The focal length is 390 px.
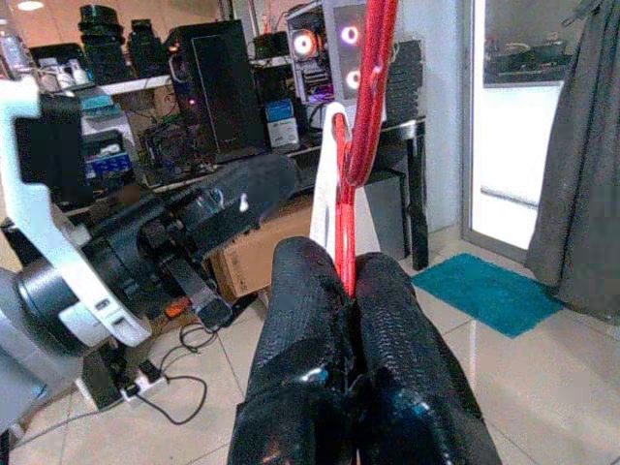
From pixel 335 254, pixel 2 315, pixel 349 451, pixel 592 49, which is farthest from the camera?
pixel 592 49

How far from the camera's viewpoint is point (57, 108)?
135mm

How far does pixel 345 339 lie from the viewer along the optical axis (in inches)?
2.53

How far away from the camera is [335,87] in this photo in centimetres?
132.5

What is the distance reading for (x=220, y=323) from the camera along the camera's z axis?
7.11 inches

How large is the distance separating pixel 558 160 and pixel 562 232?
220mm

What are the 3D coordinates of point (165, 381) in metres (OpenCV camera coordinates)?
(-0.488, 0.522, 1.324)

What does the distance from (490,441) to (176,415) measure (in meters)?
1.306

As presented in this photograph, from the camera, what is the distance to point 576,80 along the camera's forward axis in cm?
103.5

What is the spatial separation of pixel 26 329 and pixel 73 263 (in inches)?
1.27

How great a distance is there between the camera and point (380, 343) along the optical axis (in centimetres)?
6.4

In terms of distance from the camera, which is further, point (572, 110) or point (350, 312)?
point (572, 110)

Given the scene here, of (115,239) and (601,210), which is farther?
(601,210)

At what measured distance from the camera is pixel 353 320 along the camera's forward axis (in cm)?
6.9

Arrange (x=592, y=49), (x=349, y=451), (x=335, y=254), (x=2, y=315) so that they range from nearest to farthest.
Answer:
(x=349, y=451) → (x=335, y=254) → (x=2, y=315) → (x=592, y=49)

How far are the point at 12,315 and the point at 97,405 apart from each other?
4.557ft

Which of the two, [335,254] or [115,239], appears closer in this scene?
[335,254]

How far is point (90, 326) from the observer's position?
6.41 inches

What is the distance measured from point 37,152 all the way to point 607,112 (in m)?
1.260

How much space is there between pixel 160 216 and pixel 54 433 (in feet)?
4.676

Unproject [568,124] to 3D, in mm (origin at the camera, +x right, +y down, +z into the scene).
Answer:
(731, -293, 1079)

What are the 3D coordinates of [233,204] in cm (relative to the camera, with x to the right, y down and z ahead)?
(-3.4, -1.1, 18.1)

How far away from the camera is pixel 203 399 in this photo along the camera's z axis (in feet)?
3.978
